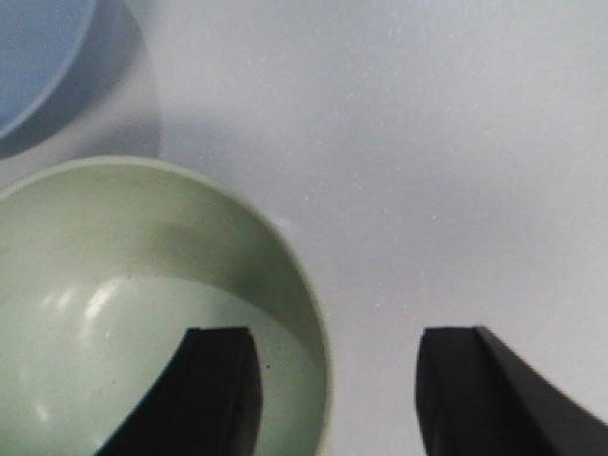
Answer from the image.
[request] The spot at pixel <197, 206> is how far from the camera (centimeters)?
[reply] 18.0 centimeters.
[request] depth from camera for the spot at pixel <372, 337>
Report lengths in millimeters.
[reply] 219 millimeters.
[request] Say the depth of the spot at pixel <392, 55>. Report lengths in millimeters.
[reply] 224 millimeters.
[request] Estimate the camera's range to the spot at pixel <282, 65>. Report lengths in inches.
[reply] 9.0 inches.
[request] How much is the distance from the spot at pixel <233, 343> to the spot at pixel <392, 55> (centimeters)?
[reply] 15.7 centimeters.
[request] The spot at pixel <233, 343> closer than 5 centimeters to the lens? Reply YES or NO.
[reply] NO.
